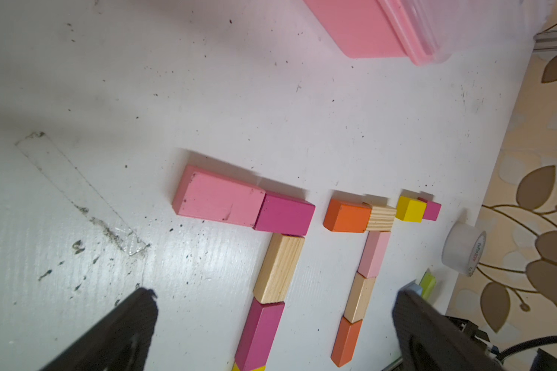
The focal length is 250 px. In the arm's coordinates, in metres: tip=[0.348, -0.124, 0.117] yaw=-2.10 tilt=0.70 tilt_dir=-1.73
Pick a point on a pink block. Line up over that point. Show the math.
Pink block: pixel (212, 197)
Where the gripper would land: (194, 218)
Offset right in the image: about 0.012 m
Offset up in the image: about 0.011 m
Image right, in the arm's axes = (cos(yaw), sin(yaw)) = (cos(-2.10), sin(-2.10)) = (-0.505, -0.863)
Image up, in the arm's axes = (-sin(yaw), cos(yaw)) = (0.863, -0.505)
Move = offset right * image right + offset up * image up = 0.012 * (-0.505, -0.863) + 0.011 * (0.863, -0.505) = (0.003, -0.016) m
Goal = tip + move = (0.348, -0.124) + (0.003, -0.016) = (0.351, -0.140) m
Length of the move = sqrt(0.003^2 + (-0.016)^2) = 0.016 m
Lined up already (within 0.02 m)? 0.016 < 0.02, so yes
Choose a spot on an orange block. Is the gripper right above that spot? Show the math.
Orange block: pixel (346, 216)
Where the gripper would land: (194, 218)
Offset right in the image: about 0.156 m
Offset up in the image: about -0.043 m
Image right, in the arm's axes = (cos(yaw), sin(yaw)) = (cos(-2.10), sin(-2.10)) = (-0.505, -0.863)
Image up, in the arm's axes = (-sin(yaw), cos(yaw)) = (0.863, -0.505)
Move = offset right * image right + offset up * image up = 0.156 * (-0.505, -0.863) + (-0.043) * (0.863, -0.505) = (-0.116, -0.113) m
Goal = tip + move = (0.348, -0.124) + (-0.116, -0.113) = (0.232, -0.237) m
Length of the move = sqrt((-0.116)^2 + (-0.113)^2) = 0.162 m
Lined up (within 0.02 m)? 0.162 >= 0.02, so no
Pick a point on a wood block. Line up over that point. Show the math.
Wood block: pixel (281, 258)
Where the gripper would land: (194, 218)
Offset right in the image: about 0.072 m
Offset up in the image: about -0.058 m
Image right, in the arm's axes = (cos(yaw), sin(yaw)) = (cos(-2.10), sin(-2.10)) = (-0.505, -0.863)
Image up, in the arm's axes = (-sin(yaw), cos(yaw)) = (0.863, -0.505)
Move = offset right * image right + offset up * image up = 0.072 * (-0.505, -0.863) + (-0.058) * (0.863, -0.505) = (-0.086, -0.033) m
Goal = tip + move = (0.348, -0.124) + (-0.086, -0.033) = (0.262, -0.157) m
Length of the move = sqrt((-0.086)^2 + (-0.033)^2) = 0.092 m
Lined up already (within 0.02 m)? 0.092 >= 0.02, so no
